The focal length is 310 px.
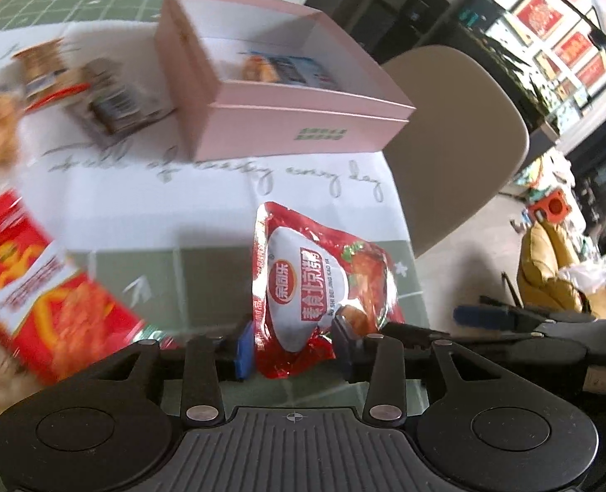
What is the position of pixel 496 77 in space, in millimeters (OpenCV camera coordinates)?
(1133, -973, 1347)

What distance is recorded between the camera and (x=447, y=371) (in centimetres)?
7.3

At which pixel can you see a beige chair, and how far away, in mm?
[450,140], 572 mm

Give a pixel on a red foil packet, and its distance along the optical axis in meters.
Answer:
(313,281), 0.153 meters

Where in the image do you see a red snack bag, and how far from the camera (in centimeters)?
(43, 281), 11.8 centimeters

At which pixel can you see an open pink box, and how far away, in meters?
(292, 128), 0.219 meters

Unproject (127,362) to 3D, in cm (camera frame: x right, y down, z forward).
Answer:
(-5.1, 3.4, 7.6)

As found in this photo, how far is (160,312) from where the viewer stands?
5.94 inches

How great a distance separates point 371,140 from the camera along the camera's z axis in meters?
0.29

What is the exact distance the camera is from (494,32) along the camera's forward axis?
1388 mm

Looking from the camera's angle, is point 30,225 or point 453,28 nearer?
point 30,225

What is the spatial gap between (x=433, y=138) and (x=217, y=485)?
2.242 feet

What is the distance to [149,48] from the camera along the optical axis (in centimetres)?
24.1

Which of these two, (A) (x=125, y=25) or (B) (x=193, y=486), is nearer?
(B) (x=193, y=486)

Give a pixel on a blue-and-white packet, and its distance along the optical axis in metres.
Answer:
(288, 70), 0.291 metres

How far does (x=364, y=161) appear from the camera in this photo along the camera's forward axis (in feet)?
0.97

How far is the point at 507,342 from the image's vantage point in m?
0.13

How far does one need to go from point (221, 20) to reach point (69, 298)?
320 millimetres

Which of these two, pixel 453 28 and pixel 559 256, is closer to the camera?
pixel 559 256

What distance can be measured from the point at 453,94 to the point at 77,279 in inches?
27.72

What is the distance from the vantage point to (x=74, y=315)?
4.68 inches

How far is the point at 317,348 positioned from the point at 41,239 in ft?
0.53
